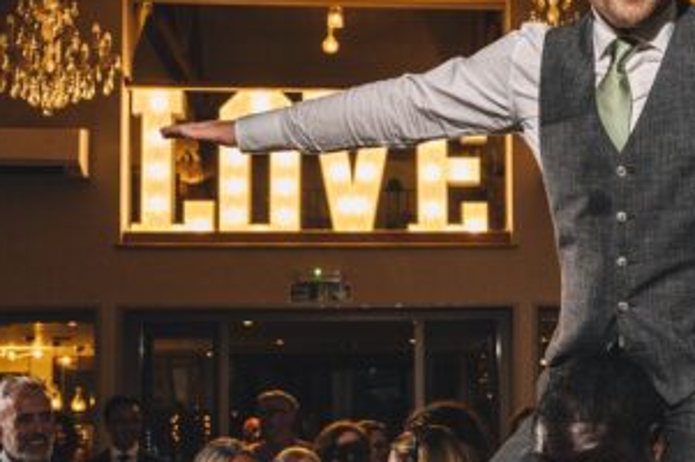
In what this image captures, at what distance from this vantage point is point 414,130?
1933 millimetres

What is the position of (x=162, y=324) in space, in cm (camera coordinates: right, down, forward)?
(-140, 72, 1061)

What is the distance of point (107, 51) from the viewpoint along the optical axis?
26.8ft

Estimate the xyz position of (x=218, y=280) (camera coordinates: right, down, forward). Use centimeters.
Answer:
(-96, 37, 1037)

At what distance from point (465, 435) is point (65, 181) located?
7.41 m

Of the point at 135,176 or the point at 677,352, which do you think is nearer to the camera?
the point at 677,352

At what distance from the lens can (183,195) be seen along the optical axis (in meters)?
10.5

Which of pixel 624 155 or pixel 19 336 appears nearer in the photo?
pixel 624 155

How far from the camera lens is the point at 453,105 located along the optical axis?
1.89 m

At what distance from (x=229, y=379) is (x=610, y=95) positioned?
9060 millimetres

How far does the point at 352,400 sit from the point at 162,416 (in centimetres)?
145

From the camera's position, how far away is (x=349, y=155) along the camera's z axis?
1051 cm

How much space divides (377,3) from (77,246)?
115 inches

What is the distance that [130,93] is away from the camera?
10424 mm

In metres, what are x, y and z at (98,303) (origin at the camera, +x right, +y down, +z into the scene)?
(-1.83, 0.54, 10.30)

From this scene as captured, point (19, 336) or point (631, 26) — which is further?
point (19, 336)

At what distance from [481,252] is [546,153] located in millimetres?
8739

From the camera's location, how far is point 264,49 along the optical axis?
1108 cm

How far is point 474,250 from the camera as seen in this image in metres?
10.5

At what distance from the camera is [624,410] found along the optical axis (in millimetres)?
1467

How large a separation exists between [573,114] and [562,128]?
3 cm
